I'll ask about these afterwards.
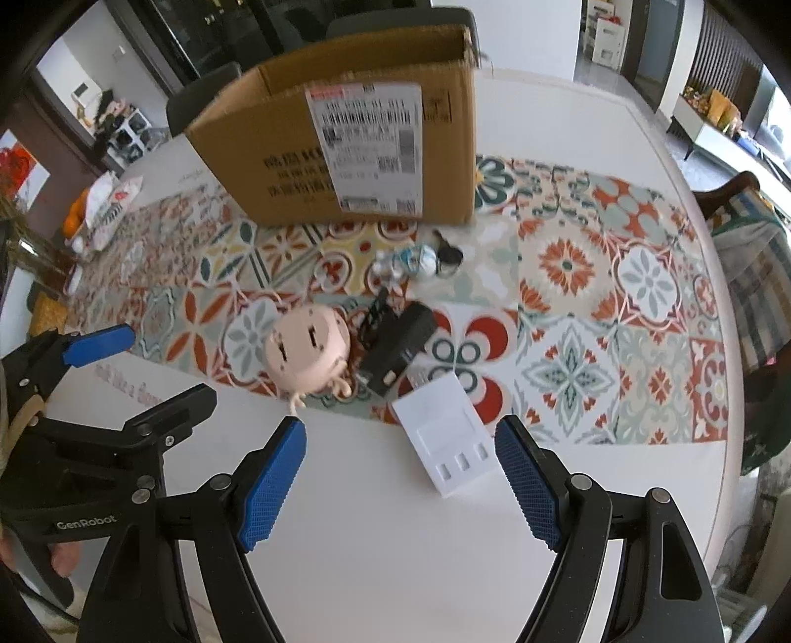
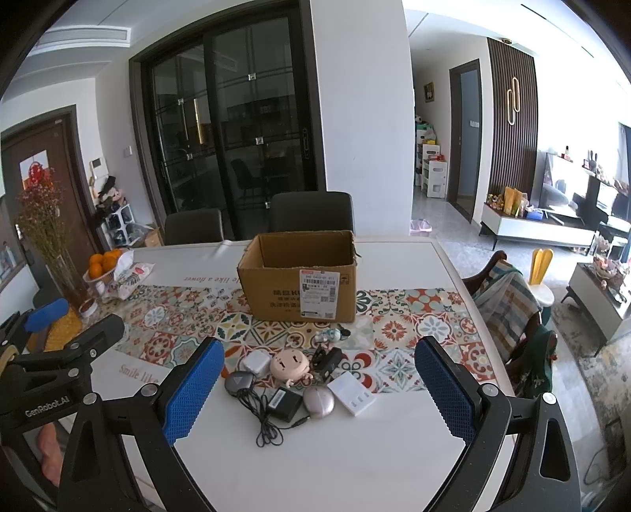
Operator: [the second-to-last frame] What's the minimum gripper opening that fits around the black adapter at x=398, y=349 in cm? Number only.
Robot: 3.2
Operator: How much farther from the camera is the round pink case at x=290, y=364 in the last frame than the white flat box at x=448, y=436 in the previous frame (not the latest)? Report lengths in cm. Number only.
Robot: 20.5
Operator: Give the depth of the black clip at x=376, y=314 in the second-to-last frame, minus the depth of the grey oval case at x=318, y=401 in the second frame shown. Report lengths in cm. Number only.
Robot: -10.7
